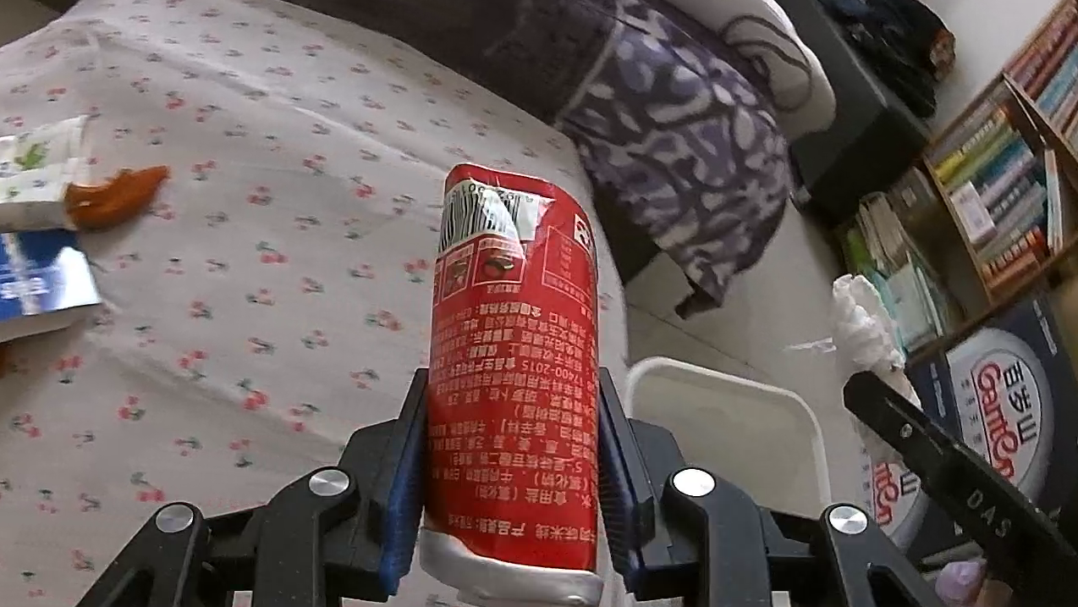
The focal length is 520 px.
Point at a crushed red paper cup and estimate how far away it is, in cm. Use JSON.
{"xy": [512, 481], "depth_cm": 8.3}
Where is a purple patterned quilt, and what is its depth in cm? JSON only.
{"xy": [667, 118], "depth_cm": 48.1}
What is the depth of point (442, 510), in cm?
8.5
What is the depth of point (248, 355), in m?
0.25
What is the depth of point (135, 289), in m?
0.23
